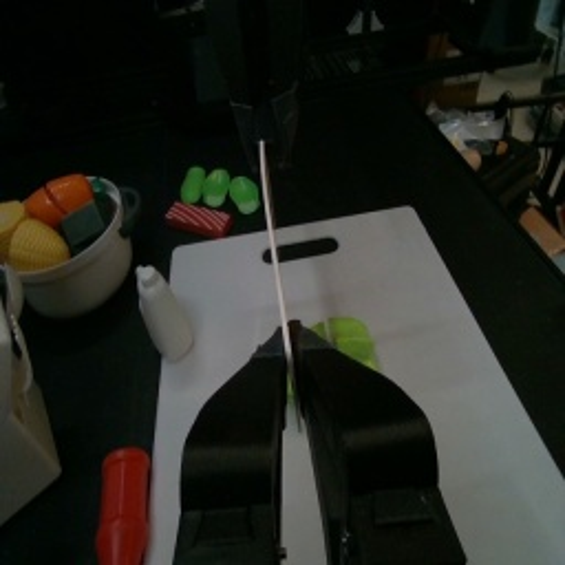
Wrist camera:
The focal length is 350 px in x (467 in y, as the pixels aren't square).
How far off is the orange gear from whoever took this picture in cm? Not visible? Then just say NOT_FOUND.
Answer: NOT_FOUND
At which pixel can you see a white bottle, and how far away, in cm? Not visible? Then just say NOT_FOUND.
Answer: x=160, y=312, 25.0 centimetres
